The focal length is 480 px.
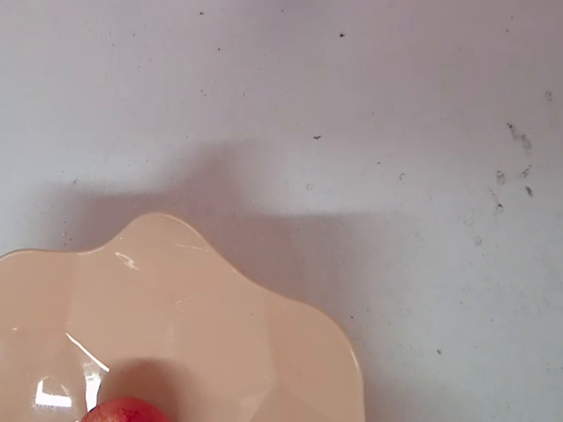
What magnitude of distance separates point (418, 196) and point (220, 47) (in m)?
0.162

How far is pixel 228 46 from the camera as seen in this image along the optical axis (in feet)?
1.128

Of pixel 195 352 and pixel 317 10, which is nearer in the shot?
pixel 195 352

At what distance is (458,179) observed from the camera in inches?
12.22

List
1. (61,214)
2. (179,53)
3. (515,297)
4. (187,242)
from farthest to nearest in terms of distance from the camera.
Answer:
(179,53) → (61,214) → (515,297) → (187,242)

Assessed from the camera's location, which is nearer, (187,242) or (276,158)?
(187,242)

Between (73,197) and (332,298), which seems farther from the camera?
(73,197)

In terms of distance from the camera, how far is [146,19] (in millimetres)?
354

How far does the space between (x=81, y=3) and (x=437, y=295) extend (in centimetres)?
32.4

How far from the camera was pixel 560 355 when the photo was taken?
0.285 metres

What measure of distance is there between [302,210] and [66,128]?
182 mm

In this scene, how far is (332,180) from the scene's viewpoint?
0.314 metres

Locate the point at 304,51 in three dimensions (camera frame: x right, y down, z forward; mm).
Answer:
(12, -102, 339)

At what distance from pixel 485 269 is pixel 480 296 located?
0.047 ft

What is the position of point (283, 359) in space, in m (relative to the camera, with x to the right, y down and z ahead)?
(-0.002, 0.069, 0.250)

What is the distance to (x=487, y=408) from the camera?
280 mm

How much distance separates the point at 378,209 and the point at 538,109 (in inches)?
4.09

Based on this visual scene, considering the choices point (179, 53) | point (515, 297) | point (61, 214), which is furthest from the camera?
point (179, 53)

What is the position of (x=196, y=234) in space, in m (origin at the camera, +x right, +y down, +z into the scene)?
(-0.044, 0.011, 0.240)

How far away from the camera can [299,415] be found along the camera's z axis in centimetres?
25.0

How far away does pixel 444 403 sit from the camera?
28.1 centimetres

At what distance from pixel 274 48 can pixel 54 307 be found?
0.714 feet

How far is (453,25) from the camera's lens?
1.104ft
